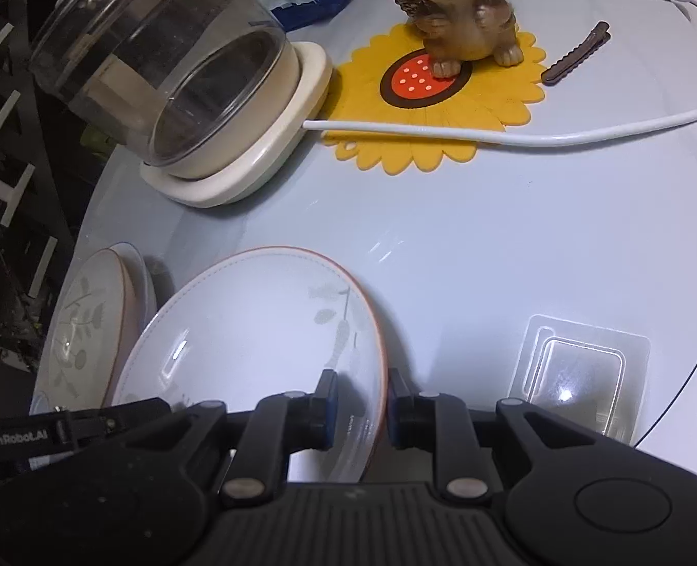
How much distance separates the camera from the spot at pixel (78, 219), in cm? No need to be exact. about 178cm
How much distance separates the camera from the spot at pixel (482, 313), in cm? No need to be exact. about 18cm
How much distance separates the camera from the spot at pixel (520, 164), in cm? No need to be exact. about 19cm
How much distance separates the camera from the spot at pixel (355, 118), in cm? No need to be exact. about 26cm
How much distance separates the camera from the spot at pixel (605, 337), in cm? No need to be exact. about 14cm
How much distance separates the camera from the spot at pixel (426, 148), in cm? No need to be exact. about 22cm
